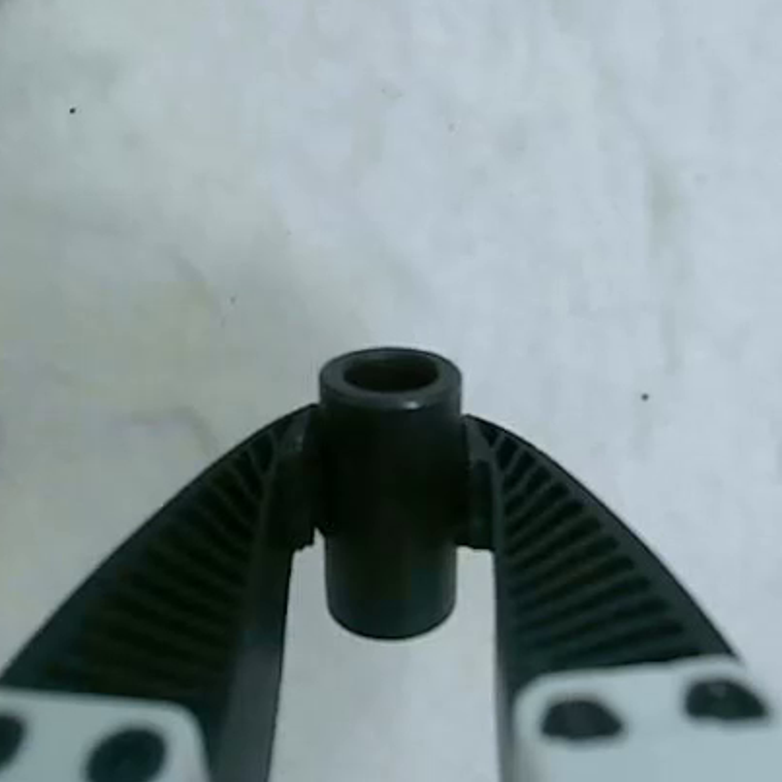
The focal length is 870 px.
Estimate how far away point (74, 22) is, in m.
0.142
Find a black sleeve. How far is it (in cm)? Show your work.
Location: (391, 505)
Edges: (391, 348), (391, 639)
Apparent size = 639 − 348 = 291 px
True size ≈ 4.1 cm
Depth = focal length × true size / apparent size = 870 × 4.1 / 291 = 12.3 cm
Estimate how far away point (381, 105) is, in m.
0.145
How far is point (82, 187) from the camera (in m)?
0.144
